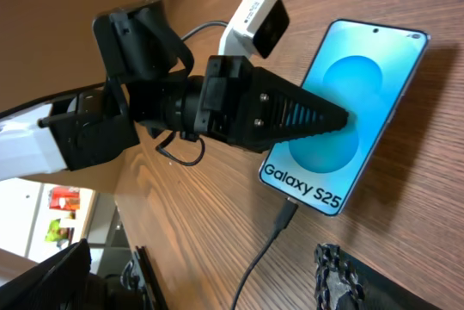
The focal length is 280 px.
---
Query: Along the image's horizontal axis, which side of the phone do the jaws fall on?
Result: Left
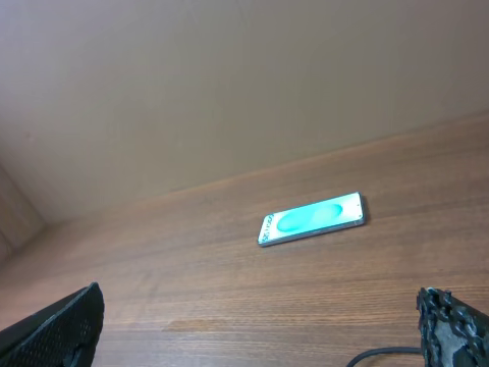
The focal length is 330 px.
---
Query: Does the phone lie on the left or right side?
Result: Right
